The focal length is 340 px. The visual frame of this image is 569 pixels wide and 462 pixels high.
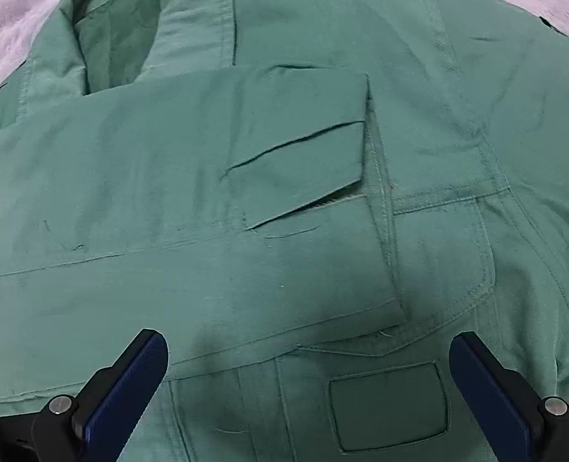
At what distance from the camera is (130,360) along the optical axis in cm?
8.6

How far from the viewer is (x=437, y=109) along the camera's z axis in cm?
16.9

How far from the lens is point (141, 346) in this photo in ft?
0.304

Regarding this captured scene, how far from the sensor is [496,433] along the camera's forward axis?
0.065 metres
